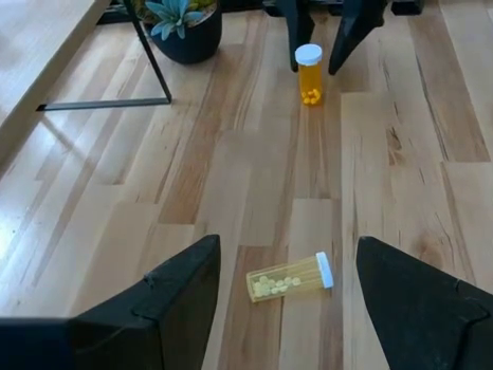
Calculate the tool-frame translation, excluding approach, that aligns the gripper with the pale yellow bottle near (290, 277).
right 1.0 centimetres and down 10.1 centimetres

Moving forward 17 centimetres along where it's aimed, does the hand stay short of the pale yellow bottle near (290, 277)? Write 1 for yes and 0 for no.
0

